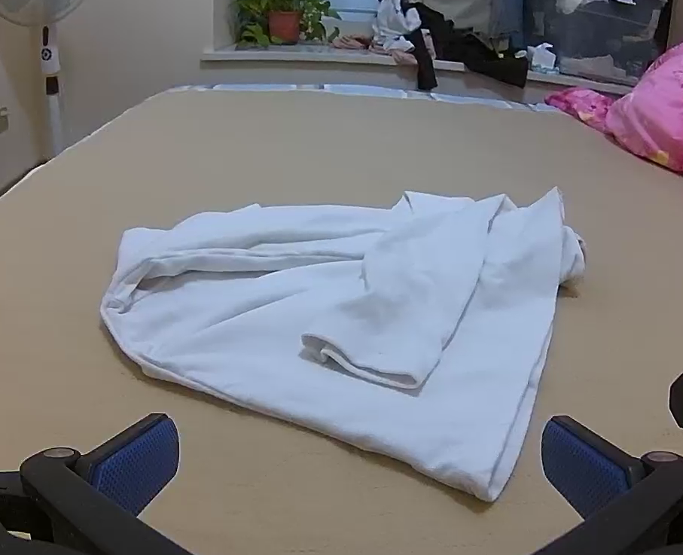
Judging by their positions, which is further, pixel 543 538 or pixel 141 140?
pixel 141 140

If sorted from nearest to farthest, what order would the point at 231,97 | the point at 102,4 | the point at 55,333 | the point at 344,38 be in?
the point at 55,333 < the point at 231,97 < the point at 102,4 < the point at 344,38

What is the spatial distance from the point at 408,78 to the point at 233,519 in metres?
2.011

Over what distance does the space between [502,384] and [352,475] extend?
0.469ft

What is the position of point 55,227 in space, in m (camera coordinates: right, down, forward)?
(-0.362, -0.064, 0.647)

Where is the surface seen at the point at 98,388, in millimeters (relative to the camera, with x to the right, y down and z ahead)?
(-181, 82, 387)

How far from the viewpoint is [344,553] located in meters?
0.281

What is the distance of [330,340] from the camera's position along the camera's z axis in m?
0.426

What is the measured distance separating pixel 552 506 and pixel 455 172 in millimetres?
681

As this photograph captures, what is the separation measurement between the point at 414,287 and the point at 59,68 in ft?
6.290

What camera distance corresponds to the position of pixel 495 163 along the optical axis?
0.989m

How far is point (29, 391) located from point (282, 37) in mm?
2202

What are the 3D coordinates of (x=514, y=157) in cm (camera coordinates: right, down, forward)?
(32.9, -23.0, 102.7)

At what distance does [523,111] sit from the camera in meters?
1.504

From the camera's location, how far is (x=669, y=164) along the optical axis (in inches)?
43.32

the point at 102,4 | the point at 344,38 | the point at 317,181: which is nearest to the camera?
the point at 317,181

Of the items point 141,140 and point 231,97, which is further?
point 231,97

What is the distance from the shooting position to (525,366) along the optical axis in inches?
16.91

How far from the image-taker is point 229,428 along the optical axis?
1.198 ft

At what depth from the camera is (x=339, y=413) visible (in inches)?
14.67

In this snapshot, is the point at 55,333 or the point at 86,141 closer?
the point at 55,333

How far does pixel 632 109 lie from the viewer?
121.4 centimetres
